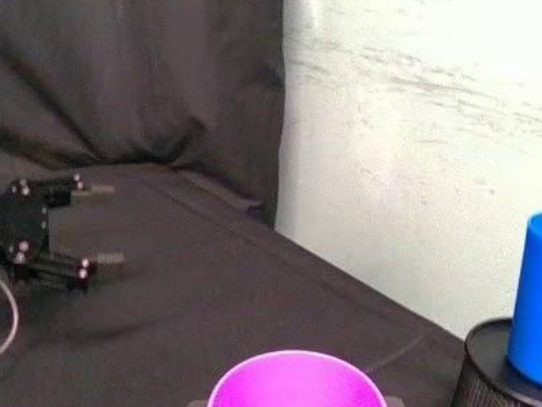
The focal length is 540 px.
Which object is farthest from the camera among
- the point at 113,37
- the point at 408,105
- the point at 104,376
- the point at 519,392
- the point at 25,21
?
the point at 408,105

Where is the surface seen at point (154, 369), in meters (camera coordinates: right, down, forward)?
(-0.092, 0.132, 0.415)

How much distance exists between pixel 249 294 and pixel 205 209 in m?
0.221

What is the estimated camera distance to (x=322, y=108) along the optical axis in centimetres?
97.9

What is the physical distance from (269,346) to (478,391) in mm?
202

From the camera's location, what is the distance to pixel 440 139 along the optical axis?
2.586ft

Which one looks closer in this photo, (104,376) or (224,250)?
(104,376)

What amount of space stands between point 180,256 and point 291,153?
52.1 cm

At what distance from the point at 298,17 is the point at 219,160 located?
32.2 centimetres

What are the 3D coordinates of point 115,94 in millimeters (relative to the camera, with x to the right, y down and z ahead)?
(-228, -158, 795)

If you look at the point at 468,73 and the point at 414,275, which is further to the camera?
the point at 414,275

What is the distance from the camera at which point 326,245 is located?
103.2 cm

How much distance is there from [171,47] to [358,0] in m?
0.308

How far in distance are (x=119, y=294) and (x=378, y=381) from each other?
256 mm

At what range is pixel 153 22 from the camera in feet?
2.501

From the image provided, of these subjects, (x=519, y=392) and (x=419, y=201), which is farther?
(x=419, y=201)

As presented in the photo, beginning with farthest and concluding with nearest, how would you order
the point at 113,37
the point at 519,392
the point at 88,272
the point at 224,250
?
the point at 113,37, the point at 224,250, the point at 88,272, the point at 519,392

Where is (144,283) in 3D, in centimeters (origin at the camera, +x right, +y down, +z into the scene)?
(-12.8, 8.1, 53.5)

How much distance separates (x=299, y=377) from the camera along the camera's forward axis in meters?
0.162

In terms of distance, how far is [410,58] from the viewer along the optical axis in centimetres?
81.0

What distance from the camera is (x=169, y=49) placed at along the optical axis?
779 mm

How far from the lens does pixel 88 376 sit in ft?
1.314

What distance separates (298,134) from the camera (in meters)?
1.049
